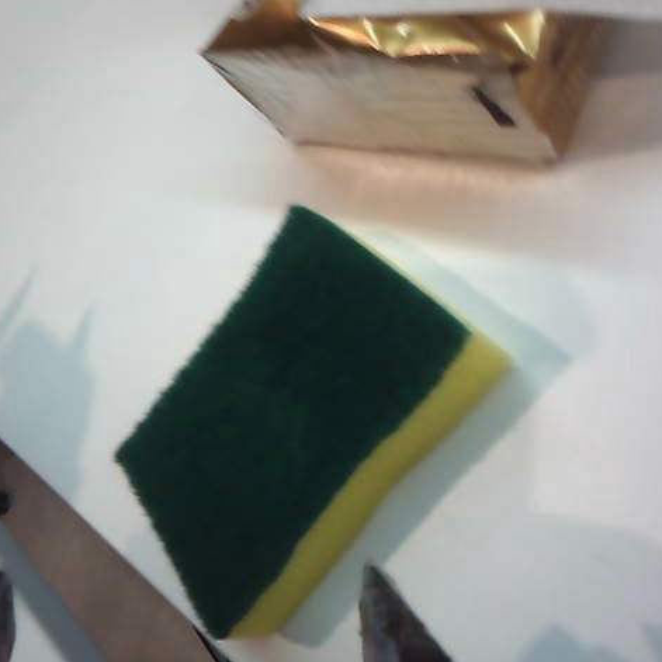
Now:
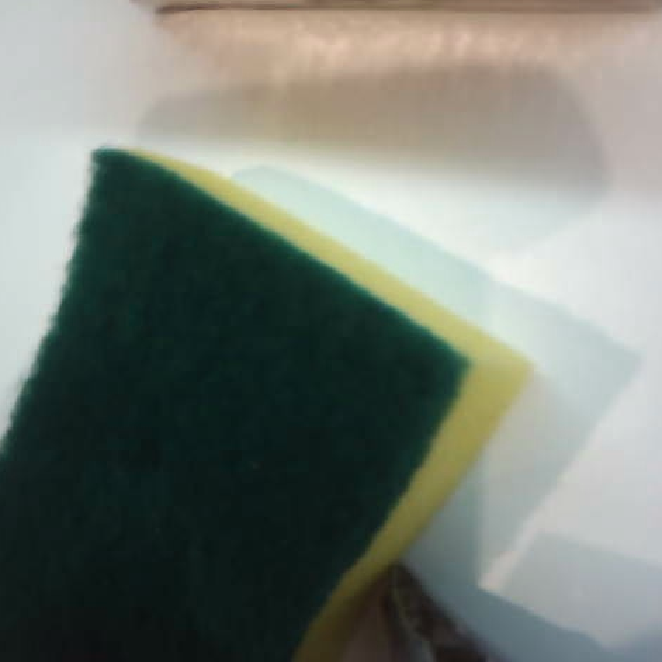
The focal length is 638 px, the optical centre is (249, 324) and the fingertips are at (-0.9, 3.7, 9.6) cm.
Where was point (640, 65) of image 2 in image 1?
[540, 197]
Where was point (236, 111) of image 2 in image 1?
[335, 202]
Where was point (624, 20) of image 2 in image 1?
[533, 175]
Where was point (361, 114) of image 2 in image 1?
[402, 208]
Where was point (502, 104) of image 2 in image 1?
[477, 208]
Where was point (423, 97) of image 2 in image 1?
[436, 201]
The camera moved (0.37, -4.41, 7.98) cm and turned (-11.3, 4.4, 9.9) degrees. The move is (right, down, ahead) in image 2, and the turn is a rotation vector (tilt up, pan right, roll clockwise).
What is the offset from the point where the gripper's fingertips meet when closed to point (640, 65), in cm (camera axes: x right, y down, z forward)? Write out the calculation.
Match in image 1: (540, 197)
Lens distortion: small
Without the rotation = (540, 197) rotated by (11.3, -4.4, -9.9) degrees = (462, 19)
Disparity in x = 462 − 640 = -178 px
Pixels from centre = 462 − 249 = 213 px
Depth = (focal length × move right − pixels from centre × move ahead) / disparity = (638 × 0.37 − 213 × 7.98) / (-178) = (236.06 − 1699.74) / (-178) = -1463.68 / (-178) = 8.2 cm
Right of the camera = (x − centre x) × depth / focal length = (640 − 249) × 8.2 / 638 = 5.0 cm
Down from the camera = (y − centre y) × depth / focal length = (65 − 324) × 8.2 / 638 = -3.3 cm
From the fingertips = (right, down, depth) − fingertips = (5.0, -3.3, 8.2) − (-0.9, 3.7, 9.6) = (5.9, -7.0, -1.4) cm
Between the fingers? no
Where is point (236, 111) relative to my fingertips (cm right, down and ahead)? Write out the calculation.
Match in image 1: (335, 202)
Lens distortion: small
Without the rotation = (335, 202) rotated by (11.3, -4.4, -9.9) degrees = (255, 57)
Disparity in y = 57 − 111 = -54 px
Pixels from centre = 57 − 324 = -267 px
Depth = (focal length × move down − pixels from centre × move ahead) / disparity = (638 × (-4.41) − (-267) × 7.98) / (-54) = (-2813.58 − (-2130.66)) / (-54) = -682.92 / (-54) = 12.6 cm
Right of the camera = (x − centre x) × depth / focal length = (236 − 249) × 12.6 / 638 = -0.3 cm
Down from the camera = (y − centre y) × depth / focal length = (111 − 324) × 12.6 / 638 = -4.2 cm
From the fingertips = (right, down, depth) − fingertips = (-0.3, -4.2, 12.6) − (-0.9, 3.7, 9.6) = (0.6, -7.9, 3.0) cm
Between the fingers? no
